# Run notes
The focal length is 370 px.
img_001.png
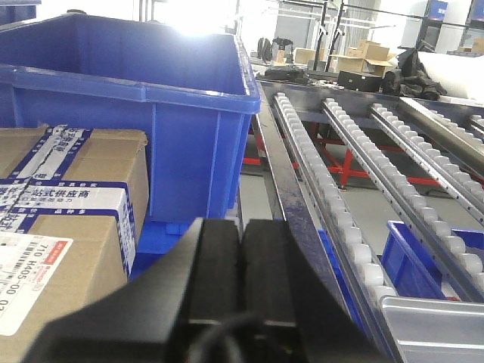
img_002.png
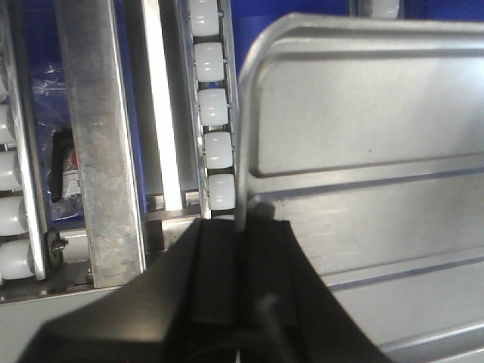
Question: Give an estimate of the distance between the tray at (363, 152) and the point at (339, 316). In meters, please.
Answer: 0.100

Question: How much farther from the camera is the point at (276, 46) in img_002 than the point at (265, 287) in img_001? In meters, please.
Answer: 0.046

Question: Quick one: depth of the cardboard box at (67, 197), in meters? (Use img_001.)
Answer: 0.291

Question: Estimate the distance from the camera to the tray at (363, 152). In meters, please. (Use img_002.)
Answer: 0.161

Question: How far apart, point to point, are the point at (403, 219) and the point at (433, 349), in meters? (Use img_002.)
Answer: 0.071

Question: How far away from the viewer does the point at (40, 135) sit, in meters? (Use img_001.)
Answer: 0.363

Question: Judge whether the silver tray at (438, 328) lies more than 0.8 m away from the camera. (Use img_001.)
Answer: no

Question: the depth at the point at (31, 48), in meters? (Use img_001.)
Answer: 0.556

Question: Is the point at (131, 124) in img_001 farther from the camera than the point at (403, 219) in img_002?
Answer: yes

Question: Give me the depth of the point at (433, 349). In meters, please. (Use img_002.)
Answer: 0.185

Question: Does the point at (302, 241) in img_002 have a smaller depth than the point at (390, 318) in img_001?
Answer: yes

